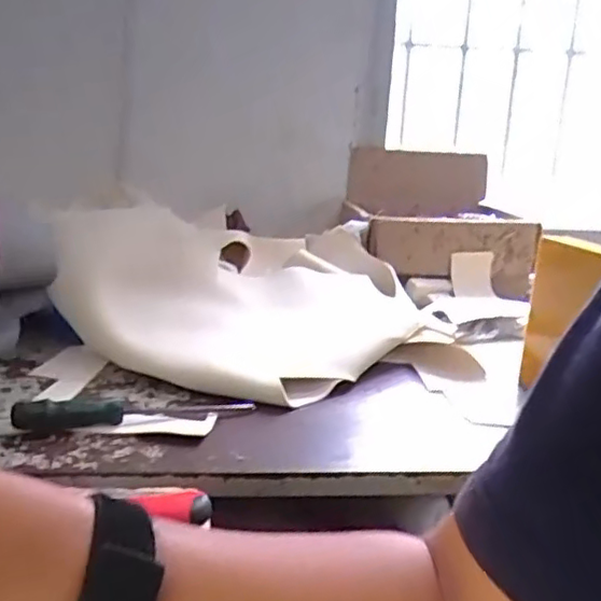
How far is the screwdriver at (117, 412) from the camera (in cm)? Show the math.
Opposite edges: (10, 417), (254, 403)
Actual span across the line of sight ≈ 26.3 cm
Span in pixels = √((254 - 10)² + (417 - 403)²) = 244 px
Focal length ≈ 680 px
Depth = focal length · actual span / span in pixels = 680 · 26.3 / 244 = 73.3 cm
